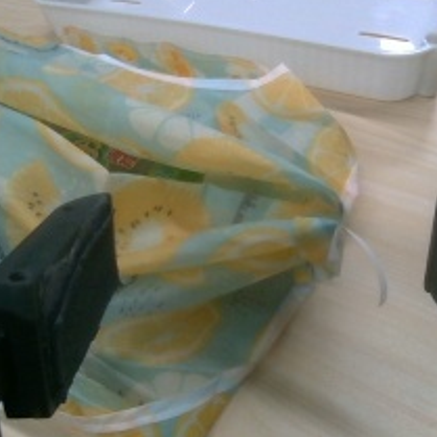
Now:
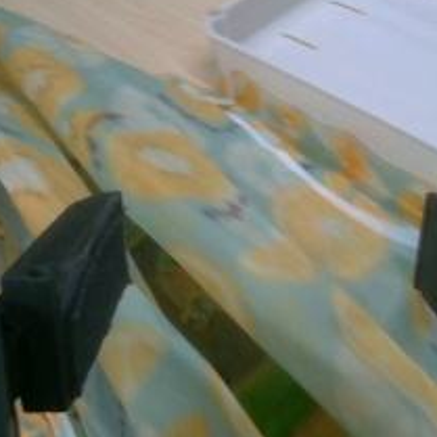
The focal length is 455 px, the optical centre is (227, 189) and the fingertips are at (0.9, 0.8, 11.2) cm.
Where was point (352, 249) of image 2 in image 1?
[165, 98]
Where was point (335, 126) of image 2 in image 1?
[156, 41]
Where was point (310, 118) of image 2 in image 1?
[135, 42]
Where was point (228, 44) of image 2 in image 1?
[54, 5]
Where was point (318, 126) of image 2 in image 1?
[144, 47]
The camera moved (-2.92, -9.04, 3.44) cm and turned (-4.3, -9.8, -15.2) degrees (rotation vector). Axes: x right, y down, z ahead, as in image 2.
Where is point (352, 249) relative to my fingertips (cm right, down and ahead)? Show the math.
In image 1: (165, 98)
Lens distortion: small
Without the rotation = (165, 98) rotated by (4.3, 9.8, 15.2) degrees = (273, 60)
Shift in y = 60 - 249 = -189 px
Pixels from centre = 60 - 189 = -129 px
Depth = (focal length * move down - pixels from centre * move ahead) / shift = (455 * (-9.04) - (-129) * 3.44) / (-189) = (-4113.2 - (-443.76)) / (-189) = -3669.44 / (-189) = 19.4 cm
Right of the camera = (x - centre x) * depth / focal length = (352 - 227) * 19.4 / 455 = 5.3 cm
Down from the camera = (y - centre y) * depth / focal length = (249 - 189) * 19.4 / 455 = 2.6 cm
From the fingertips = (right, down, depth) - fingertips = (5.3, 2.6, 19.4) - (0.9, 0.8, 11.2) = (4.4, 1.8, 8.2) cm
Would the fingertips close on that exact spot? no
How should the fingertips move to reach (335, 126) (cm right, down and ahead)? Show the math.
In image 1: (156, 41)
Lens distortion: small
Without the rotation = (156, 41) rotated by (4.3, 9.8, 15.2) degrees = (279, 0)
Shift in y = 0 - 126 = -126 px
Pixels from centre = 0 - 189 = -189 px
Depth = (focal length * move down - pixels from centre * move ahead) / shift = (455 * (-9.04) - (-189) * 3.44) / (-126) = (-4113.2 - (-650.16)) / (-126) = -3463.04 / (-126) = 27.5 cm
Right of the camera = (x - centre x) * depth / focal length = (335 - 227) * 27.5 / 455 = 6.5 cm
Down from the camera = (y - centre y) * depth / focal length = (126 - 189) * 27.5 / 455 = -3.8 cm
From the fingertips = (right, down, depth) - fingertips = (6.5, -3.8, 27.5) - (0.9, 0.8, 11.2) = (5.6, -4.6, 16.3) cm
Would the fingertips close on that exact spot? no
